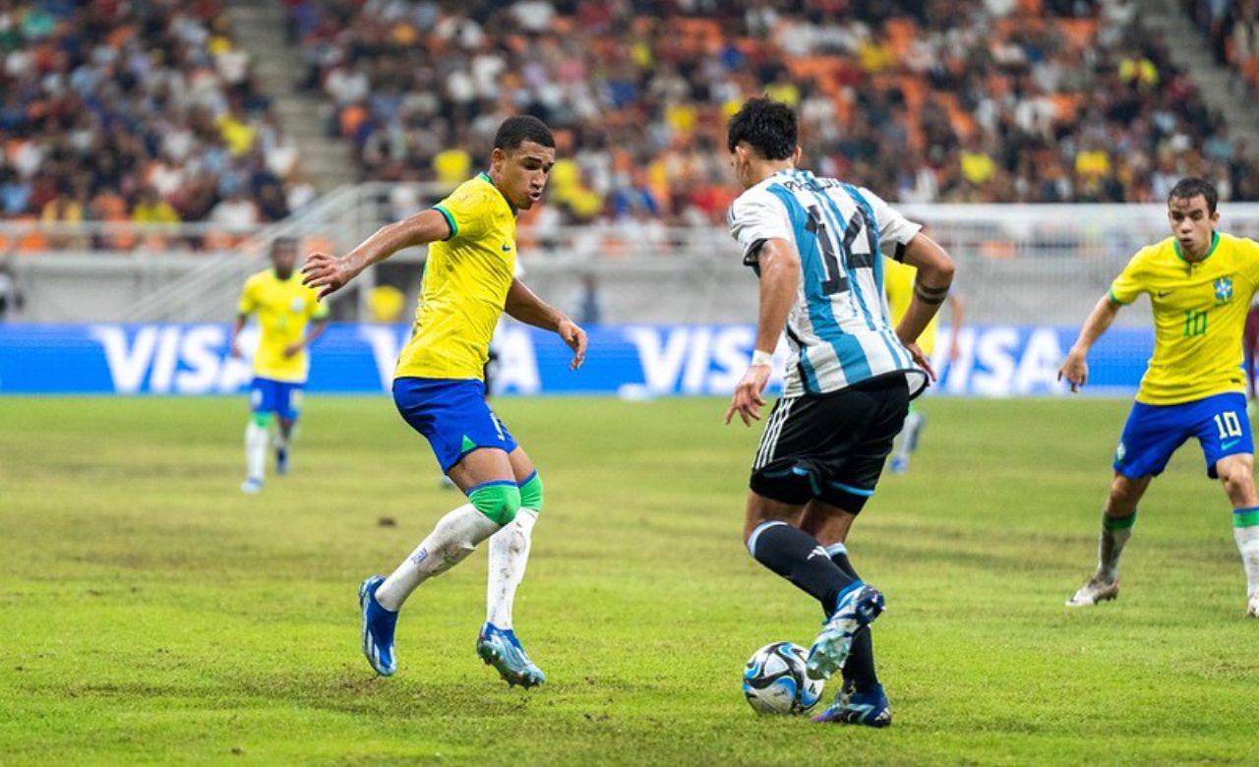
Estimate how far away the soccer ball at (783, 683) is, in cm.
1575.8
